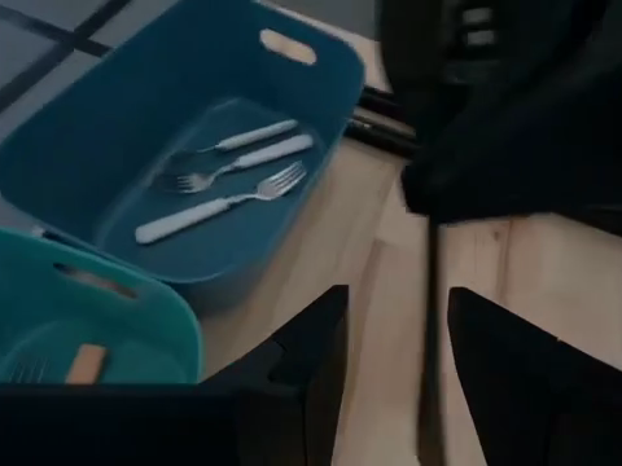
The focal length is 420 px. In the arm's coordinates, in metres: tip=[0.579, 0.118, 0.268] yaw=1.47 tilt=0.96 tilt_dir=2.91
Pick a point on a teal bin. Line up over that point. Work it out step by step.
Teal bin: pixel (46, 299)
Where the gripper would land: (319, 451)
Gap right in the picture ≈ -0.209 m
Gap up in the picture ≈ 0.087 m
Picture right, in the arm's axes = (cos(yaw), sin(yaw)) = (cos(1.47), sin(1.47)) = (0.101, 0.995)
Picture up, in the arm's axes = (-sin(yaw), cos(yaw)) = (-0.995, 0.101)
Move = gap right * picture right + gap up * picture up = -0.209 * (0.101, 0.995) + 0.087 * (-0.995, 0.101) = (-0.108, -0.199) m
Target = tip + move = (0.579, 0.118) + (-0.108, -0.199) = (0.471, -0.081) m
Length of the move = sqrt((-0.108)^2 + (-0.199)^2) = 0.226 m
Lined up before the move (within 0.02 m)? 0.226 >= 0.02, so no
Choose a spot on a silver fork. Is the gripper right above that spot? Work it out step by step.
Silver fork: pixel (284, 180)
Where the gripper would land: (319, 451)
Gap right in the picture ≈ -0.054 m
Gap up in the picture ≈ 0.246 m
Picture right, in the arm's axes = (cos(yaw), sin(yaw)) = (cos(1.47), sin(1.47)) = (0.101, 0.995)
Picture up, in the arm's axes = (-sin(yaw), cos(yaw)) = (-0.995, 0.101)
Move = gap right * picture right + gap up * picture up = -0.054 * (0.101, 0.995) + 0.246 * (-0.995, 0.101) = (-0.250, -0.029) m
Target = tip + move = (0.579, 0.118) + (-0.250, -0.029) = (0.329, 0.089) m
Length of the move = sqrt((-0.250)^2 + (-0.029)^2) = 0.252 m
Lined up (within 0.02 m)? 0.252 >= 0.02, so no
